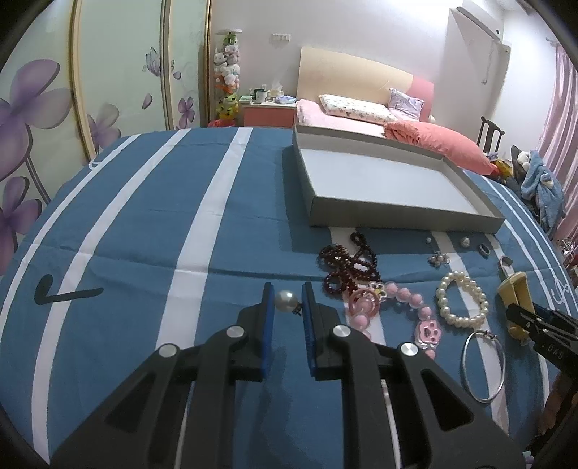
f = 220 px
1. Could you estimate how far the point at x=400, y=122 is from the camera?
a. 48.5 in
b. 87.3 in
a. 48.5 in
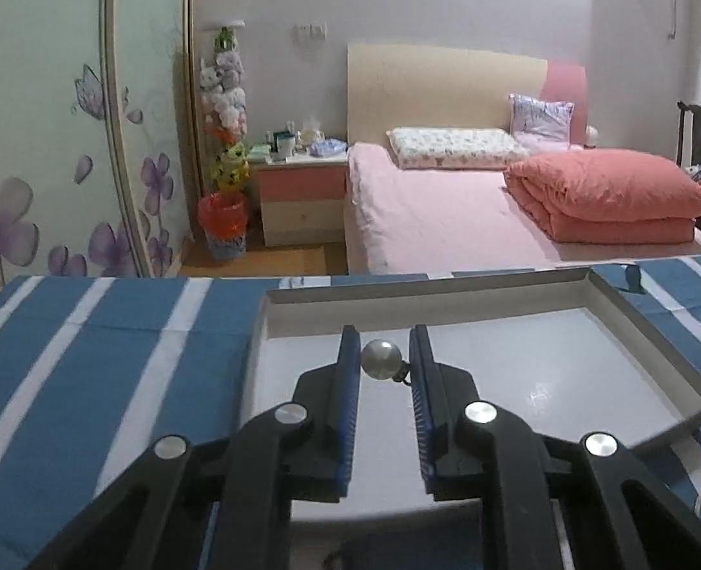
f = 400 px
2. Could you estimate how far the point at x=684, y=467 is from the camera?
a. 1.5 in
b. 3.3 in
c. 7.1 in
c. 7.1 in
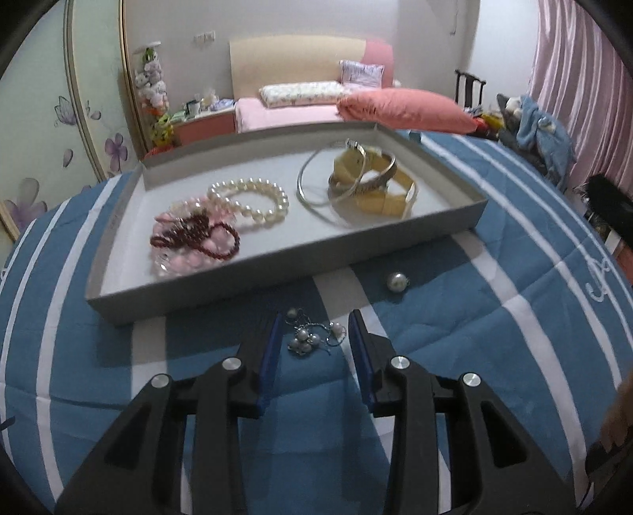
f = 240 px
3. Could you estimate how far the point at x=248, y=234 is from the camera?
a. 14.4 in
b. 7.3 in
b. 7.3 in
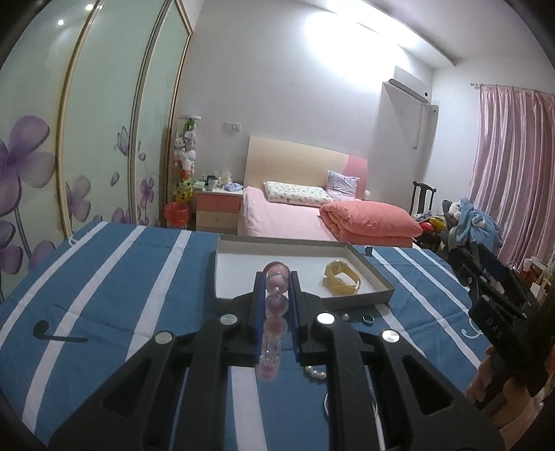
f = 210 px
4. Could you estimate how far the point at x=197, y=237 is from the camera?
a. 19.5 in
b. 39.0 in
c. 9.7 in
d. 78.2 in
a. 19.5 in
